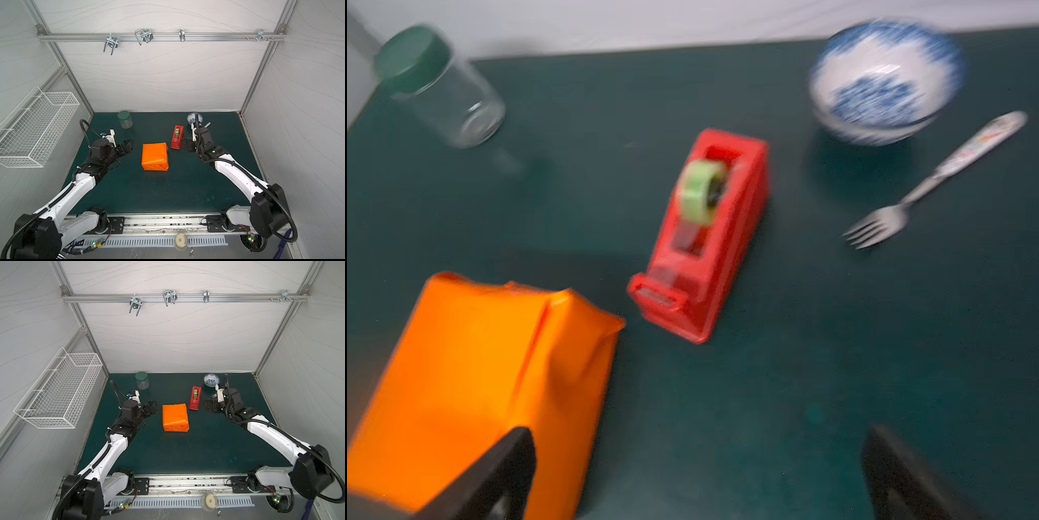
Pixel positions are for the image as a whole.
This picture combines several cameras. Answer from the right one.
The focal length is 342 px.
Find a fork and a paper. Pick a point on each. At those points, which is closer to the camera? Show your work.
Fork: pixel (935, 181), depth ≈ 29.2 cm
Paper: pixel (469, 388), depth ≈ 22.5 cm
Compare the depths: 22.5 < 29.2
Closer: paper
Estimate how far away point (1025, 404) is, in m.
0.22
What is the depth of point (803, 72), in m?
0.38
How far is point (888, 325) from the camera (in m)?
0.26
